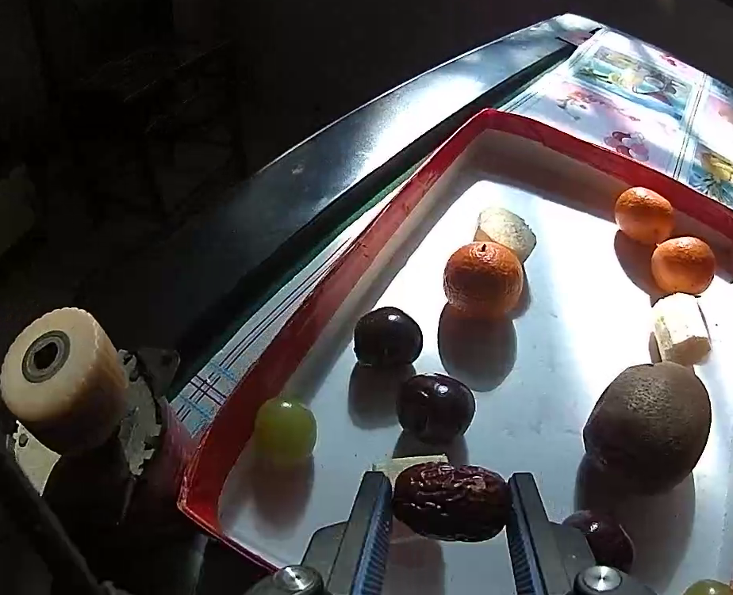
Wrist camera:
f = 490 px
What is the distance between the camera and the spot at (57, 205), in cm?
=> Approximately 142.7 centimetres.
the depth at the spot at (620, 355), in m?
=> It's roughly 0.206 metres from the lens.
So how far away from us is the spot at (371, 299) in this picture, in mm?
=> The spot at (371, 299) sits about 226 millimetres away.
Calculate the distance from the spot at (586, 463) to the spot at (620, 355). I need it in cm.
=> Straight line: 6.2 centimetres.
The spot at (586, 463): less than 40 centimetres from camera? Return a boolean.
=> true
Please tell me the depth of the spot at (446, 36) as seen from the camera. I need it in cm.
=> That's 137.0 centimetres.
